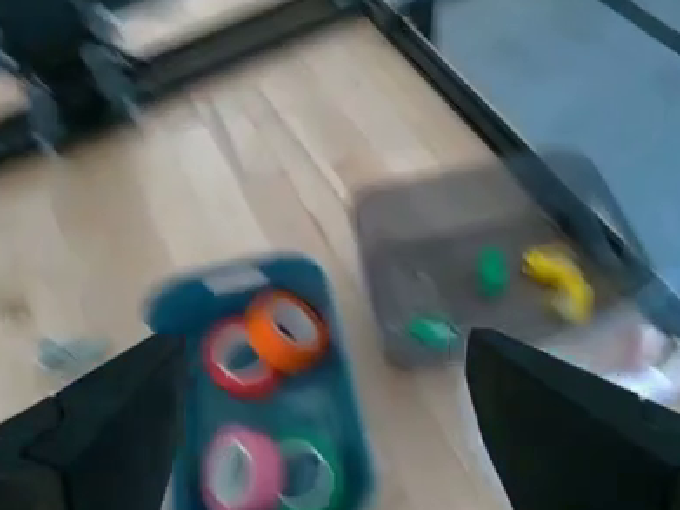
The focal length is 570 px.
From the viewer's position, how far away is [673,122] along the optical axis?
1724 millimetres

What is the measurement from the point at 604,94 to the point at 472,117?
1.412 meters

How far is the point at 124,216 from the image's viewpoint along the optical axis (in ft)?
1.872

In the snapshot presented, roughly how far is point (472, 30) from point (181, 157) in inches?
65.79

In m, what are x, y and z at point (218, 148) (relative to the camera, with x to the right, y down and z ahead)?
(-0.135, -0.117, 0.613)

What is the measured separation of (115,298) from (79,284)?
45 mm

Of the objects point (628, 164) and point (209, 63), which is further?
point (628, 164)

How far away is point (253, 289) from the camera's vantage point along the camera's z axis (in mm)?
460

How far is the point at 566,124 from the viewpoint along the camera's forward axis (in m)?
1.745

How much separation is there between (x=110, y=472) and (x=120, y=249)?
0.521 metres

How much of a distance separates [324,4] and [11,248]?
0.473m

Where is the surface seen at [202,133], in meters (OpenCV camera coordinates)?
(-0.156, -0.138, 0.626)

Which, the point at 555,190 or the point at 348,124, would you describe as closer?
the point at 555,190

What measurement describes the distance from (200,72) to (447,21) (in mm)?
1595

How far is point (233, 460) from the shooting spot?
1.303 ft

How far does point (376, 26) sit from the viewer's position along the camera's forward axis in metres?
0.700

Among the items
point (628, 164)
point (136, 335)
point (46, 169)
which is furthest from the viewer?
point (628, 164)

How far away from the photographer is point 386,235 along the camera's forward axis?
0.538 m

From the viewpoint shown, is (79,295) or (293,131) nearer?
(79,295)

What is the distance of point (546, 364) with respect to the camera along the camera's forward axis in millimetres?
91

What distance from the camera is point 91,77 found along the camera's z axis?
61.1cm

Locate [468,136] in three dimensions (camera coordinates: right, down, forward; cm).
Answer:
(13.0, -12.2, 59.8)

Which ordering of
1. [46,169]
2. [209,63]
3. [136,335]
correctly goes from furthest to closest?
[209,63], [46,169], [136,335]
